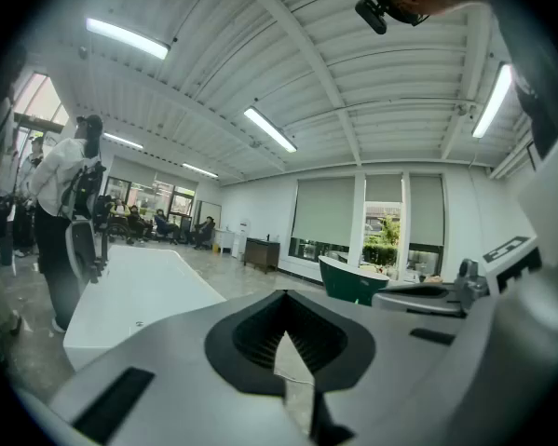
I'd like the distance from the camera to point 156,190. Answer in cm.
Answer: It's roughly 381.8 centimetres from the lens.
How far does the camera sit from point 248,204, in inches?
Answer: About 187.7 inches.
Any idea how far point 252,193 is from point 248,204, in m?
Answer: Around 0.417 metres, point to point.
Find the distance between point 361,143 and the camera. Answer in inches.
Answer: Approximately 91.0 inches.
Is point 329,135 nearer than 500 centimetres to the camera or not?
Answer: yes
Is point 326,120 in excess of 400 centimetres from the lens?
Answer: no
